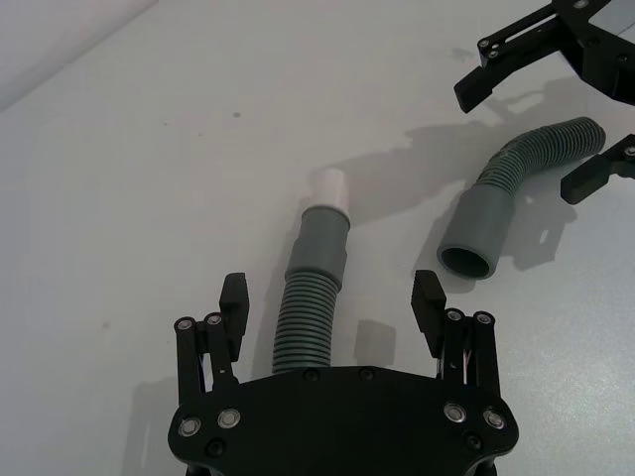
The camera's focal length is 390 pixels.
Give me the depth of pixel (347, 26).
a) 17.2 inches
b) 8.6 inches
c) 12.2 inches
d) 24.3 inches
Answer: c
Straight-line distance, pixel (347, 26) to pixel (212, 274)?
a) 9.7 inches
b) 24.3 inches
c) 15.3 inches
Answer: a
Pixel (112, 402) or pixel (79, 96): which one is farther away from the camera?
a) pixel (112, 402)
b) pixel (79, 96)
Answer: b
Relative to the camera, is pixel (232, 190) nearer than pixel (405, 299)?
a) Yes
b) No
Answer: b
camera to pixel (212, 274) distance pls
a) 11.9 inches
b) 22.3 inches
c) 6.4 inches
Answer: c
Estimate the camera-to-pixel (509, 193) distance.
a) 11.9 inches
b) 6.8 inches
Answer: b
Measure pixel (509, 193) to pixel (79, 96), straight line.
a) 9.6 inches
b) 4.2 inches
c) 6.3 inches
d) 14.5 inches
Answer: a
